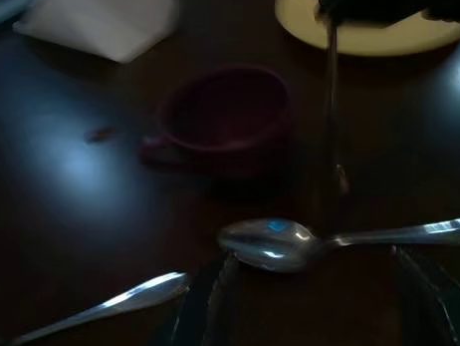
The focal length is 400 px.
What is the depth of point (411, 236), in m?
0.26
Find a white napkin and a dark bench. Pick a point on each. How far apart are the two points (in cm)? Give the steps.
White napkin: at (106, 8), depth ~ 43.5 cm
Dark bench: at (46, 173), depth ~ 34.3 cm
Gap across the image ~ 18.9 cm
Depth gap = 43.5 - 34.3 = 9.2 cm
Distance = sqrt(gap across the image**2 + depth gap**2) = sqrt(18.9**2 + 9.2**2) = 21.0 cm
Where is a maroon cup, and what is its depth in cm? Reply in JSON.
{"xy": [225, 112], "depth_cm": 31.2}
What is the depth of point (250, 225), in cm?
26.1
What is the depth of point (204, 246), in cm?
27.2
